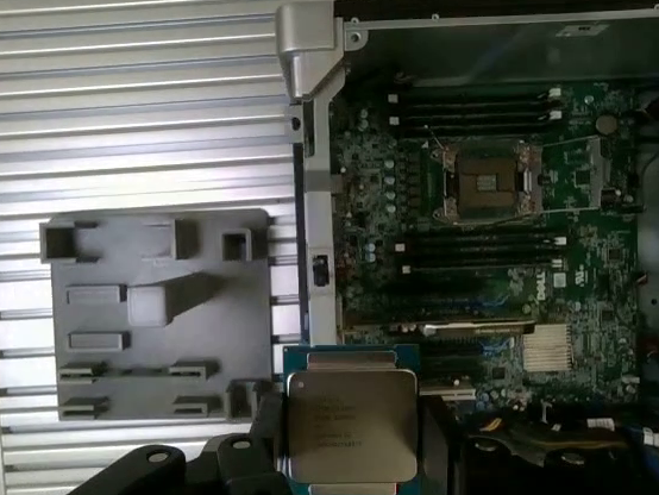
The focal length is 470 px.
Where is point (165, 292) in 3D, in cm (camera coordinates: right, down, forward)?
(-11.3, 3.1, 32.0)

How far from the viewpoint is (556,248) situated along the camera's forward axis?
17.48 inches

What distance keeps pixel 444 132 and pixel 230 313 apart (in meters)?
0.27

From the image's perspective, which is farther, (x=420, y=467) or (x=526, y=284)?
(x=526, y=284)

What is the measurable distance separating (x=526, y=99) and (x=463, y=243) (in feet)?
0.48

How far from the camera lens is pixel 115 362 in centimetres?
45.3

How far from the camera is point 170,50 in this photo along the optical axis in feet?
1.51

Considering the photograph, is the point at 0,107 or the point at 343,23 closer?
the point at 343,23

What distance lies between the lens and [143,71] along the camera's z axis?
0.46m

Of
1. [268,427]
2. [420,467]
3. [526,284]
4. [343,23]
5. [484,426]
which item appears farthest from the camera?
[526,284]

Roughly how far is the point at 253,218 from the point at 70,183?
187mm

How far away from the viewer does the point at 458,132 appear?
0.45m

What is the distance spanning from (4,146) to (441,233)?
1.444 feet

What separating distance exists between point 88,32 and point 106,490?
500 millimetres

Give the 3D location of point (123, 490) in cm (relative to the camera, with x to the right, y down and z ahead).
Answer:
(-3.8, 4.5, 8.2)

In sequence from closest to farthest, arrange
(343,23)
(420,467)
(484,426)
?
1. (420,467)
2. (343,23)
3. (484,426)

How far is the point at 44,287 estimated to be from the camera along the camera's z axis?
1.504ft

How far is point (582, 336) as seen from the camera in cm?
45.2

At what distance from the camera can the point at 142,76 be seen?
45.9cm

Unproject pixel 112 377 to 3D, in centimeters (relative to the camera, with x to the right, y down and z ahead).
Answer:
(-20.7, 12.4, 43.5)

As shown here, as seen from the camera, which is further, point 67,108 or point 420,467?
point 67,108

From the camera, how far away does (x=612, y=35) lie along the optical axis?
33.2 centimetres

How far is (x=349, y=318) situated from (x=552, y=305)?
0.644 feet
